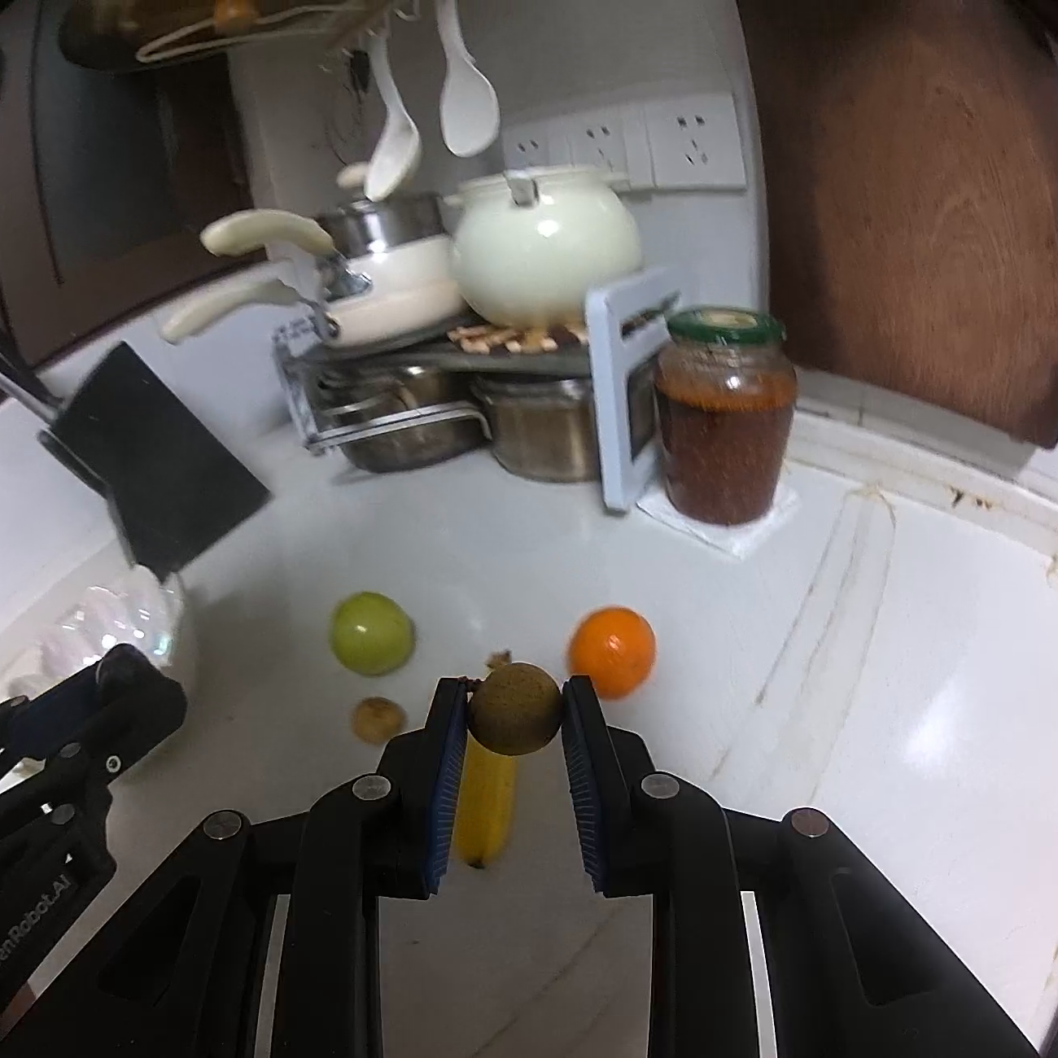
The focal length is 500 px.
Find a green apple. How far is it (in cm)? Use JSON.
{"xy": [372, 633], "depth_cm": 26.9}
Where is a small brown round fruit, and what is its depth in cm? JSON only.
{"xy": [516, 706], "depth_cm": 10.8}
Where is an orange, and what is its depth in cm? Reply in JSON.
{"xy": [611, 648], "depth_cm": 23.3}
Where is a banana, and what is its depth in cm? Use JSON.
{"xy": [485, 810], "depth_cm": 19.3}
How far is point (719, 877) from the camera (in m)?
0.054
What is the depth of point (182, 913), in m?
0.046
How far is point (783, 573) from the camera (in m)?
0.300
